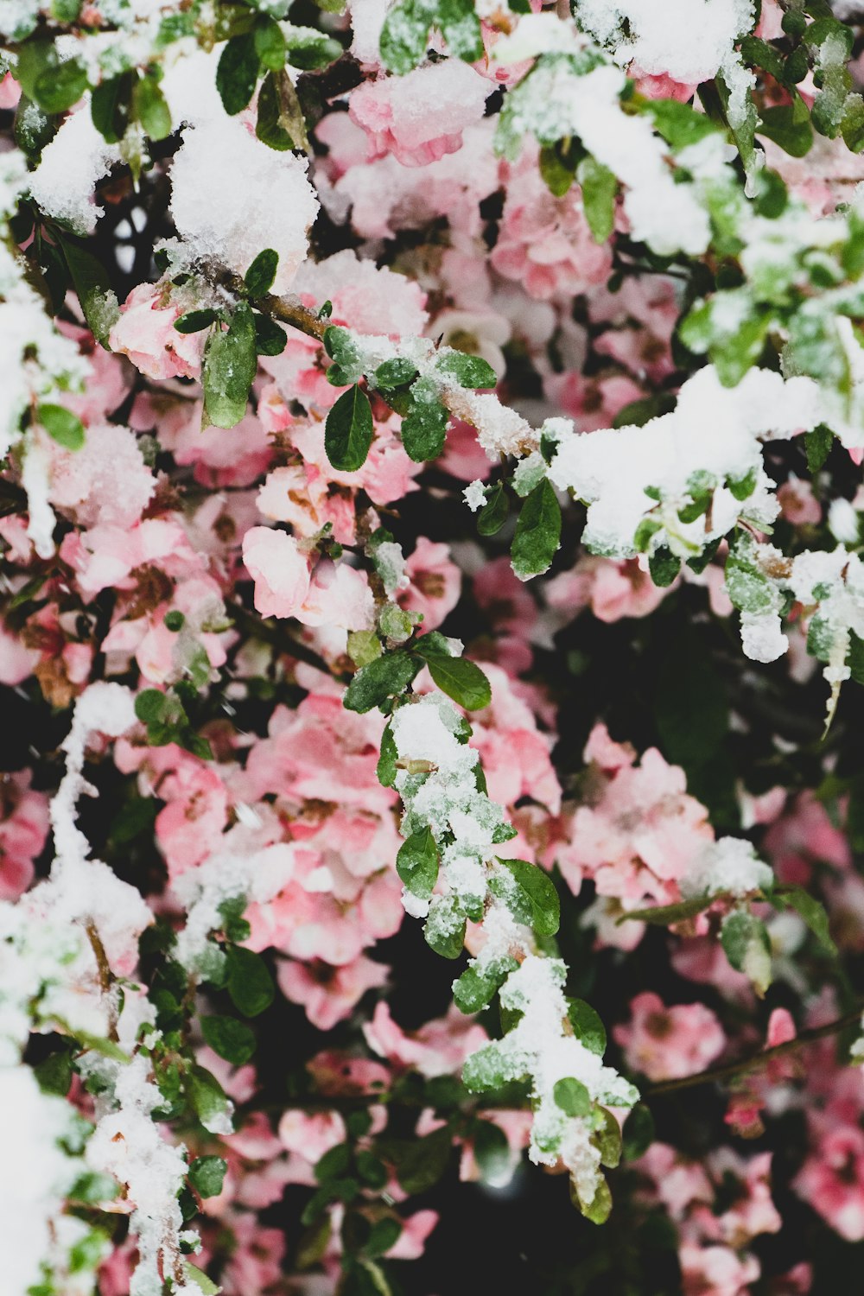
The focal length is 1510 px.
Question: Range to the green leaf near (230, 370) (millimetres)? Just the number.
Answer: 342

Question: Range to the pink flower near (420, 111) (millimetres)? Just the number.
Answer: 385

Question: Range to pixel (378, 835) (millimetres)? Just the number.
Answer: 467

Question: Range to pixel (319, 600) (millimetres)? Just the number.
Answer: 385

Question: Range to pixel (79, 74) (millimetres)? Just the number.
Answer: 298

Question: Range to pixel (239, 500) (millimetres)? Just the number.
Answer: 503

